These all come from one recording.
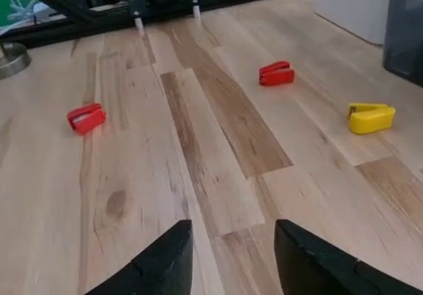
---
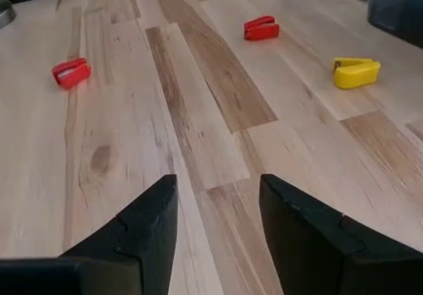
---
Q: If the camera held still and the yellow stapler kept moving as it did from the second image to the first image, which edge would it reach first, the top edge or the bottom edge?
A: The bottom edge
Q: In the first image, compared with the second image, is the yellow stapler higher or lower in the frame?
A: Lower
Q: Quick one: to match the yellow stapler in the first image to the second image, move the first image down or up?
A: Up
